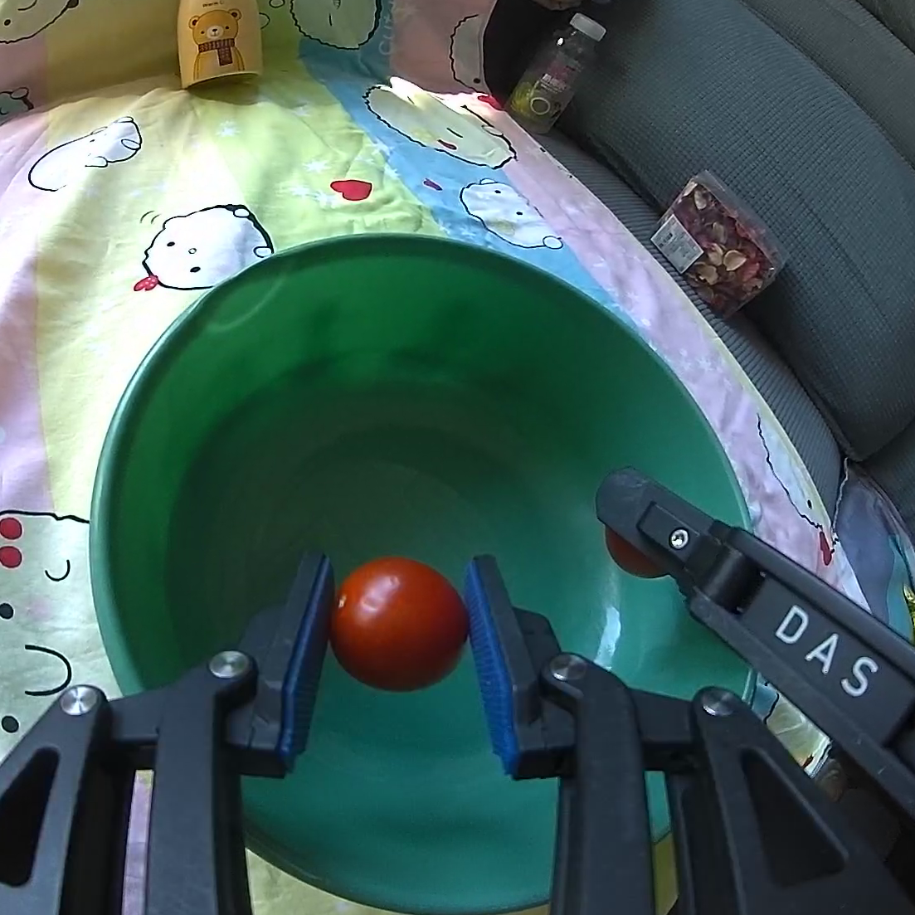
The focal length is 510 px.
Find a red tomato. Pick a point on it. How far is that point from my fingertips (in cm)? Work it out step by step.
Where the fingertips would meet: at (405, 575), depth: about 13.1 cm
Red tomato: at (401, 620), depth: about 9.8 cm
Forward = object depth - fingertip depth = 9.8 - 13.1 = -3.3 cm
Right of the fingertips: about -0.1 cm
Down from the fingertips: about 0.1 cm
Distance = sqrt(forward^2 + right^2 + down^2) = sqrt((-3.3)^2 + (-0.1)^2 + 0.1^2) = 3.3 cm
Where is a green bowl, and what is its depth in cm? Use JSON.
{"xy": [359, 399], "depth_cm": 20.6}
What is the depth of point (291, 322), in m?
0.17
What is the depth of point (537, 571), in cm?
19.9
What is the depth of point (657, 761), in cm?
6.1
